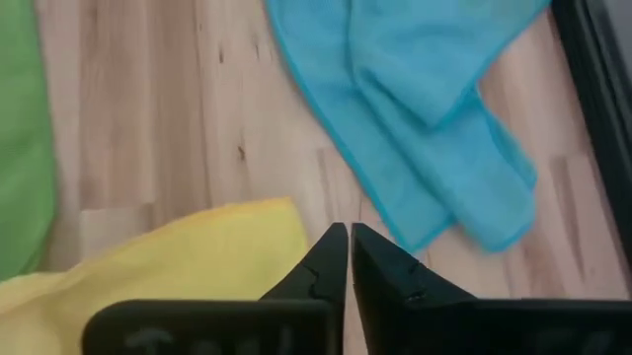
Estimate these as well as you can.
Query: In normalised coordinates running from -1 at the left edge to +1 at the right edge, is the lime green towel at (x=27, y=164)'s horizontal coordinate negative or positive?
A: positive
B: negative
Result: B
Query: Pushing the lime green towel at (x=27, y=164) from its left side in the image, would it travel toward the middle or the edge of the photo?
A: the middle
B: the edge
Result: A
